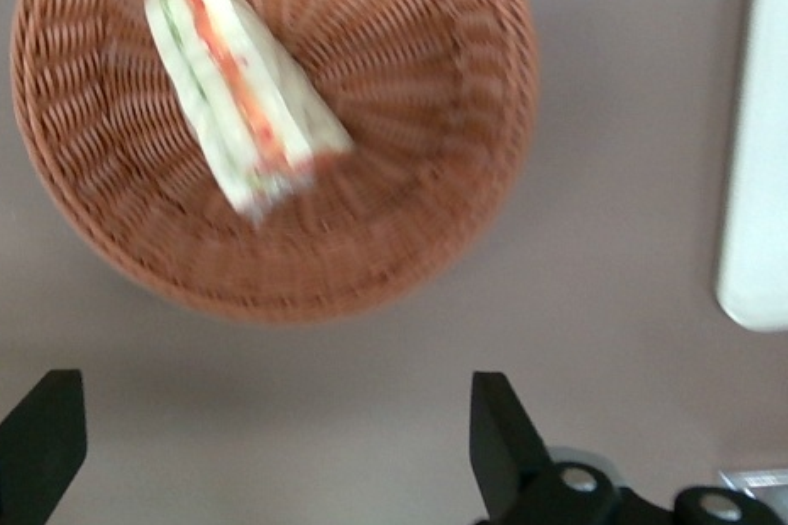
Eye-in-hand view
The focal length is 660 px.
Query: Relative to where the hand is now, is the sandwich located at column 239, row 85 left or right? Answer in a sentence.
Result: For alignment with the sandwich located at column 239, row 85, the direction of travel is left.
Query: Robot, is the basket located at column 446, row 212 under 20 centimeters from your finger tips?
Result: No
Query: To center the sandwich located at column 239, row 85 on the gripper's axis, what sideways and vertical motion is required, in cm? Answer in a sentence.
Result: To line the gripper up with the sandwich located at column 239, row 85 in its own frame, it should move 3.2 centimeters left and 6.6 centimeters up.
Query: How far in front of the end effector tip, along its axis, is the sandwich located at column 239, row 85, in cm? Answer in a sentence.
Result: The forward offset of the sandwich located at column 239, row 85 from the gripper's fingertips along the approach axis is 16.9 centimeters.
